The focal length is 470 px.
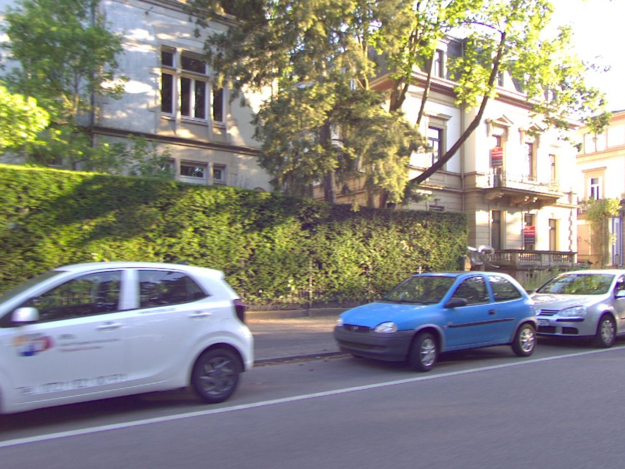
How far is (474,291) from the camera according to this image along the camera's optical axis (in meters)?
7.72

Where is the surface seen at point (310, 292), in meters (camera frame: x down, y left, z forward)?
(1.55, 0.08, 12.90)

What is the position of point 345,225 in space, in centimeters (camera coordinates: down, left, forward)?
(-26, -93, 1368)

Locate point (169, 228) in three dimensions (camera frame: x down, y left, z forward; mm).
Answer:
(-145, 3352, 10669)

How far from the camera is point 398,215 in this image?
49.3 feet

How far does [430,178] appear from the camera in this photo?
81.0 ft

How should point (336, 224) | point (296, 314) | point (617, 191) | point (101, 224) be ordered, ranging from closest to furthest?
point (101, 224), point (296, 314), point (336, 224), point (617, 191)

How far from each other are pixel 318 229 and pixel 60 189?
6.64 metres

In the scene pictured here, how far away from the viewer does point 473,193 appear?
83.1 feet

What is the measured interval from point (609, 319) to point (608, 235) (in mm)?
31341

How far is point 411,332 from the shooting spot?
6.70 m

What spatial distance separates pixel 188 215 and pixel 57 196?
2890mm

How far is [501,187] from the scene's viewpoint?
1031 inches

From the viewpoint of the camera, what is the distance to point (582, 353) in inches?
291

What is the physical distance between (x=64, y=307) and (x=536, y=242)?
1133 inches

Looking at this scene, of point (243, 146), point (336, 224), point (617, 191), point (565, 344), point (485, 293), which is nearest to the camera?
point (485, 293)

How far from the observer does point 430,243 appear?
15.7 meters

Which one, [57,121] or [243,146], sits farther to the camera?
[243,146]

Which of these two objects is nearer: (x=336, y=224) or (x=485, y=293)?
(x=485, y=293)

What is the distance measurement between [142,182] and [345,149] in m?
5.71

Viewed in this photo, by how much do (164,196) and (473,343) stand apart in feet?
23.5

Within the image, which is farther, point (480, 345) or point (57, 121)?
point (57, 121)

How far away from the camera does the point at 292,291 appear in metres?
12.5
